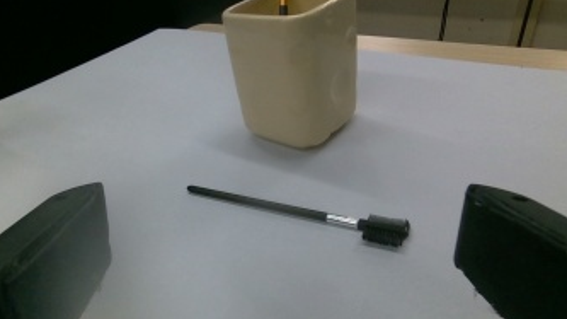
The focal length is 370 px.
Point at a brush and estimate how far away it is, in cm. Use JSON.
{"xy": [385, 231], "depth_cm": 22.1}
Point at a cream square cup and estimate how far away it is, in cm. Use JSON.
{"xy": [292, 50], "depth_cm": 25.2}
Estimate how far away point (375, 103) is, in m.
0.350
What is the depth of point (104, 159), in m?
0.358
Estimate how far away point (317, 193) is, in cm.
26.5
